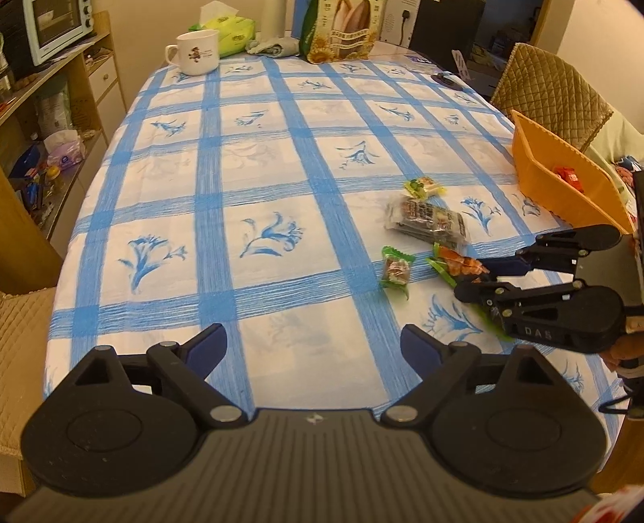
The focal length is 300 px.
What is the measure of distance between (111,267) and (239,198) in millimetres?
139

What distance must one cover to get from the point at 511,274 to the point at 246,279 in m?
0.222

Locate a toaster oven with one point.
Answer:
(44, 28)

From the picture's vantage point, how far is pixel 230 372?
188mm

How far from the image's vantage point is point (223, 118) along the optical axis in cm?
37.5

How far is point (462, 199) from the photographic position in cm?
32.3

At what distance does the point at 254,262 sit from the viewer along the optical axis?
0.794 feet

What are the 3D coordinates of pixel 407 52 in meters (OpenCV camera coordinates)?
(0.288, -0.620, 0.737)

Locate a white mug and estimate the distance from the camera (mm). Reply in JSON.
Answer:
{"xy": [195, 52], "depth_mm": 432}

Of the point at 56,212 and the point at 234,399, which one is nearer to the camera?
the point at 234,399

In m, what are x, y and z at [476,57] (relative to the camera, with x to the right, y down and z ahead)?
(1.815, -2.196, 2.453)

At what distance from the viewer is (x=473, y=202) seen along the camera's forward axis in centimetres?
32.2

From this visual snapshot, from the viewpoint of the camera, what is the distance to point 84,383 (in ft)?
0.207

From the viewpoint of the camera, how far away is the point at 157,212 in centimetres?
26.4

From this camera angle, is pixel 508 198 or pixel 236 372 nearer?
pixel 236 372

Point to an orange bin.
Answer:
(563,180)

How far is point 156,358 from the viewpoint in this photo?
0.080 metres

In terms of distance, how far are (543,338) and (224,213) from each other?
27.8 cm

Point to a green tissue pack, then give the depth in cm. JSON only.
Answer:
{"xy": [230, 33], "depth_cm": 51.6}

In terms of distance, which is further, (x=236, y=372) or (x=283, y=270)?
(x=283, y=270)

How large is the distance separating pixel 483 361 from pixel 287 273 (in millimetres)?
176
